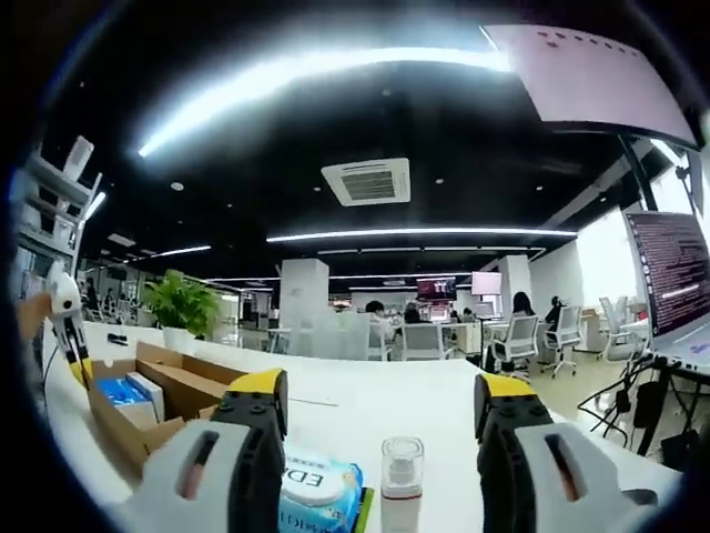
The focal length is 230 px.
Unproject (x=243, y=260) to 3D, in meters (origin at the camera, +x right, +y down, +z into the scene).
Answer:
(-3.138, -0.252, 5.013)

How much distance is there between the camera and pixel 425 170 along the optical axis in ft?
8.60

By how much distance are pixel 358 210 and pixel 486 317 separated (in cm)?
265.7

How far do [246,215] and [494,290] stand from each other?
4.30 meters

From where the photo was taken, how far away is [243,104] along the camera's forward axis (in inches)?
59.60

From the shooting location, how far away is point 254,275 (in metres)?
5.06

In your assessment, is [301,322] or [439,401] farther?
[301,322]

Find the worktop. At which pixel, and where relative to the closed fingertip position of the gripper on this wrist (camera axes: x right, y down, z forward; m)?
(365, 402), offset (-0.032, 0.271, 0.387)

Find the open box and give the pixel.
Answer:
[144,404]

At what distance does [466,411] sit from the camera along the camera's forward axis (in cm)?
41.1

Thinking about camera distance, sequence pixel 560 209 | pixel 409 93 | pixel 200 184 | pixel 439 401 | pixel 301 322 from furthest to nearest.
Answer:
pixel 560 209 > pixel 200 184 > pixel 409 93 > pixel 301 322 > pixel 439 401

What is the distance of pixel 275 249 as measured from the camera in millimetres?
4947

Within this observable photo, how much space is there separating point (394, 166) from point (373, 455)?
2.51 m

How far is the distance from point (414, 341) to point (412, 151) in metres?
2.10

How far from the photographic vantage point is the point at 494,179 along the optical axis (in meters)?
2.67

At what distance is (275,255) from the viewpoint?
5209 millimetres

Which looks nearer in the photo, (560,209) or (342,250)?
(560,209)

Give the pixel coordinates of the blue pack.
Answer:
(117, 392)

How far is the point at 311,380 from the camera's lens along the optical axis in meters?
0.70

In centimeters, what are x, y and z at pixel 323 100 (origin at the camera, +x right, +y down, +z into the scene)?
(-45.1, -152.4, 165.2)
